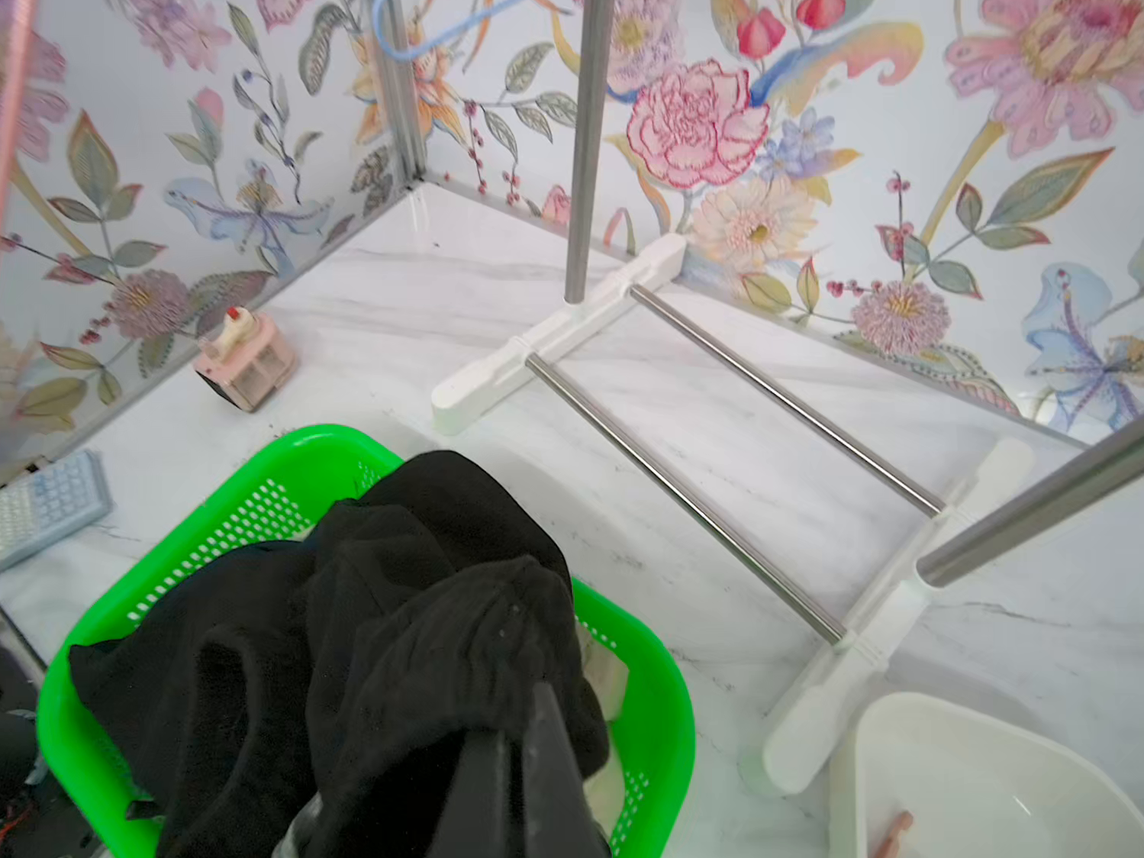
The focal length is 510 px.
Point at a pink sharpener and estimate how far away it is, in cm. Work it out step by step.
Pixel: (246, 360)
Endpoints: (217, 392), (274, 324)
Apparent span = √((274 − 217)² + (392 − 324)²) = 89 px
Actual span ≈ 8.7 cm
Distance = focal length × actual span / apparent span = 510 × 8.7 / 89 = 49.9 cm
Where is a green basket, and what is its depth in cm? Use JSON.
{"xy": [312, 469], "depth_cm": 44.2}
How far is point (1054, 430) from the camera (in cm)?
54.6
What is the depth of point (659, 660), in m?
0.322
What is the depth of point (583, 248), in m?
0.509
